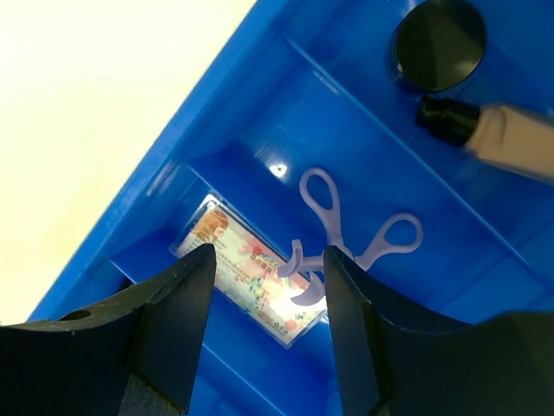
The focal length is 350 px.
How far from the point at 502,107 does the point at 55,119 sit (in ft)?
0.993

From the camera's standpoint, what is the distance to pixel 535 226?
0.212m

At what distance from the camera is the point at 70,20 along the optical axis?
24.8cm

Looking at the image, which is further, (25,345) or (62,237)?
(62,237)

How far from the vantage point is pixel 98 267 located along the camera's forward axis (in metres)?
0.212

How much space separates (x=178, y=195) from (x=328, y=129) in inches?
4.29

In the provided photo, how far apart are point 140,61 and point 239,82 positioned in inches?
4.61

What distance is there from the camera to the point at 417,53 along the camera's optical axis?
0.593 ft

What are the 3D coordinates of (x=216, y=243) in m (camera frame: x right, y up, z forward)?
(-0.043, -0.025, 0.249)

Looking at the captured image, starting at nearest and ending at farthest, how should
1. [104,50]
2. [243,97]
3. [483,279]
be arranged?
[243,97] < [483,279] < [104,50]

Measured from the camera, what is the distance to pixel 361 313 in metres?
0.078

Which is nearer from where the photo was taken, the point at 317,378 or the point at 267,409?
the point at 317,378

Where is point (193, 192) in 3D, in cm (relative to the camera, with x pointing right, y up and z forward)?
(-6.0, 1.1, 25.2)

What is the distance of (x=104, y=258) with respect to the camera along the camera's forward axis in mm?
208

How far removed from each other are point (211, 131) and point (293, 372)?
0.580 feet

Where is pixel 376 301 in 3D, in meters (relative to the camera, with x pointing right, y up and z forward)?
(0.025, -0.023, 0.086)

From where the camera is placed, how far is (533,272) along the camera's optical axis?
0.183 metres

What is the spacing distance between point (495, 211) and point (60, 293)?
0.890 feet

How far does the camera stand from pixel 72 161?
275 mm

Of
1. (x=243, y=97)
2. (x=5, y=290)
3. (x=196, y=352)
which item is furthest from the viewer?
(x=5, y=290)

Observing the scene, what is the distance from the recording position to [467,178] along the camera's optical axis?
0.220m

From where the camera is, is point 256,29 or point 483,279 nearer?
point 256,29

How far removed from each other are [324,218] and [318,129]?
0.059 m
